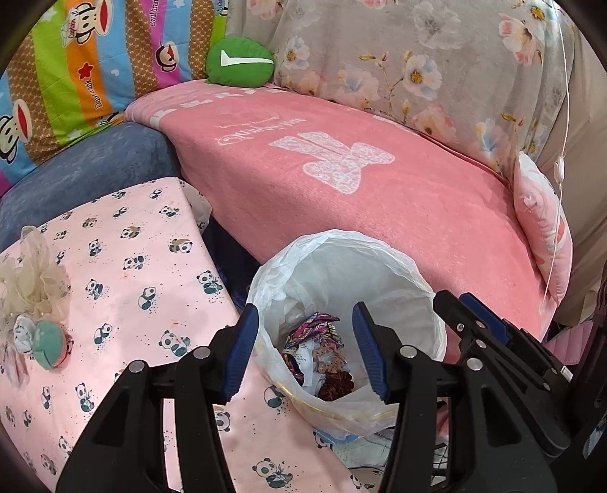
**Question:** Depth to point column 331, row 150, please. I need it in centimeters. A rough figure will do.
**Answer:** 48 centimeters

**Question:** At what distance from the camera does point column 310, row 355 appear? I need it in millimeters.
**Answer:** 418 millimeters

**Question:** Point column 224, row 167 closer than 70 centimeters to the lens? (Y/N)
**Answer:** Y

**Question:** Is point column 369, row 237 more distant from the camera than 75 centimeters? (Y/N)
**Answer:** N

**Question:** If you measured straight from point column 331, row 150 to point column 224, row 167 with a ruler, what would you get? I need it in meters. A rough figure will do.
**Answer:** 0.23 meters

